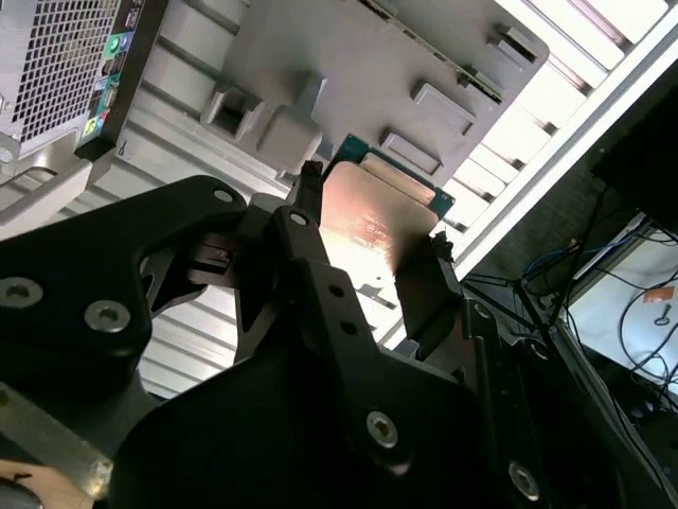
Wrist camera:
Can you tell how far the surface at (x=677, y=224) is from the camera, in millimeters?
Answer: 983
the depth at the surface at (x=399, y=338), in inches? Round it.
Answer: 20
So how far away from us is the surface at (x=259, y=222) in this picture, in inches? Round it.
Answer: 4
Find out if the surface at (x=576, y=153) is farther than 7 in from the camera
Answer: yes
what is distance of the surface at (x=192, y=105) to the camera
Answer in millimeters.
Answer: 363
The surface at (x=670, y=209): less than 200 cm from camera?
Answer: yes
